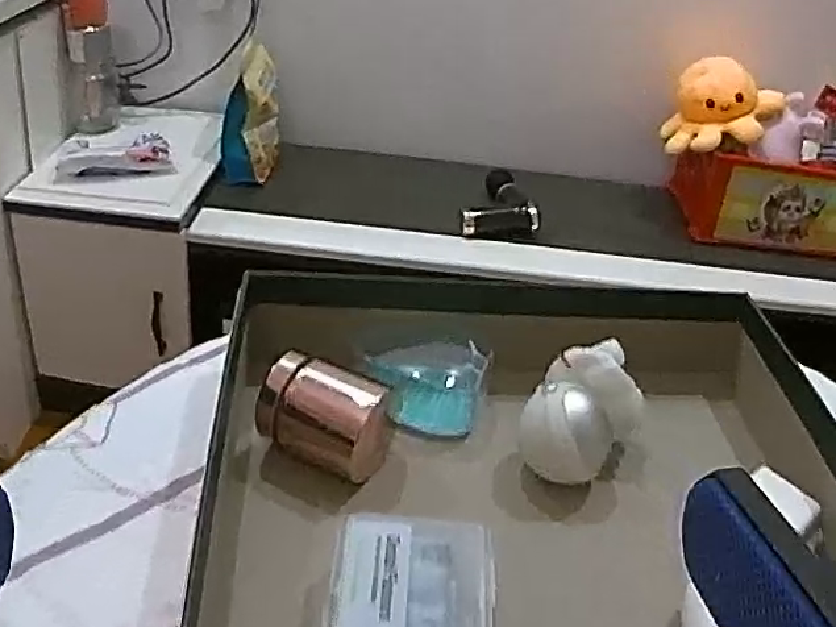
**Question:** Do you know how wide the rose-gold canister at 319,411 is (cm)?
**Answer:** From the image, the width of the rose-gold canister at 319,411 is estimated at 6.1 cm.

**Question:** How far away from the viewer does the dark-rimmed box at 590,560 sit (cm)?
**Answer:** The depth of the dark-rimmed box at 590,560 is 31.9 cm.

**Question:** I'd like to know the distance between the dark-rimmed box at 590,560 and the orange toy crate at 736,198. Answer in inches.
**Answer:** Between the dark-rimmed box at 590,560 and the orange toy crate at 736,198, the distance is 41.3 in.

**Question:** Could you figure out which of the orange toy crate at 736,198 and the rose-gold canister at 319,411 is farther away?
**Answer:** Comparing the rose-gold canister at 319,411 and the orange toy crate at 736,198, the more distant object is the orange toy crate.

